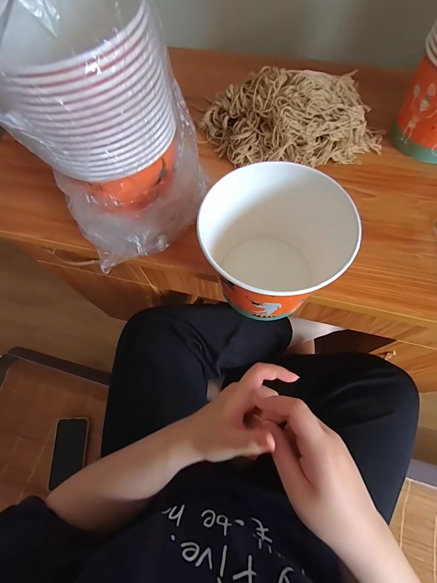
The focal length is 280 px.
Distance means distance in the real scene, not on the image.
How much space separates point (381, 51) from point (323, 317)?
63.8cm

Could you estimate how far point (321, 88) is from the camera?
43.5 centimetres

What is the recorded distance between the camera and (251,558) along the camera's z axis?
281mm

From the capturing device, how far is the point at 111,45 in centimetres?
21.6

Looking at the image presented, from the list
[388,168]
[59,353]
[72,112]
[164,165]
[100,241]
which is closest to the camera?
[72,112]

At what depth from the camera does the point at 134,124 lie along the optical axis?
27.8 centimetres

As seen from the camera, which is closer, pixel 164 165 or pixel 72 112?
pixel 72 112

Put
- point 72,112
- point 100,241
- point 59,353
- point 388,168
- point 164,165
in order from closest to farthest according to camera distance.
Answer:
1. point 72,112
2. point 164,165
3. point 100,241
4. point 388,168
5. point 59,353

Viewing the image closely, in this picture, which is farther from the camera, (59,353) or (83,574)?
(59,353)

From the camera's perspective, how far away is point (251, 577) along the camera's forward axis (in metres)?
0.26

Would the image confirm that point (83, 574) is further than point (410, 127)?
No

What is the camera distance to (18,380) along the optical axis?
2.197ft

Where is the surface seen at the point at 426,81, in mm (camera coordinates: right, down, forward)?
(299, -302, 400)

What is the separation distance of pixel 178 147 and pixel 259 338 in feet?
1.22

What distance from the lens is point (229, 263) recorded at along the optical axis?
0.42 m

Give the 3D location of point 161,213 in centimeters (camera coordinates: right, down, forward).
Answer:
(-7.8, -10.5, 37.7)

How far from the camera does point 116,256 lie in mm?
429

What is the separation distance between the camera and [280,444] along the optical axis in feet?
0.88

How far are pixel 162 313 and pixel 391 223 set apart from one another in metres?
0.42

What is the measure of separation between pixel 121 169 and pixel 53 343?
5.695ft

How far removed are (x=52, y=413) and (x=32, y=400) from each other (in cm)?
5.9

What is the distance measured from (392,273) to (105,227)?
418 mm

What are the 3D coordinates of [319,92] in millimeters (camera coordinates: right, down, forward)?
(158, -310, 434)
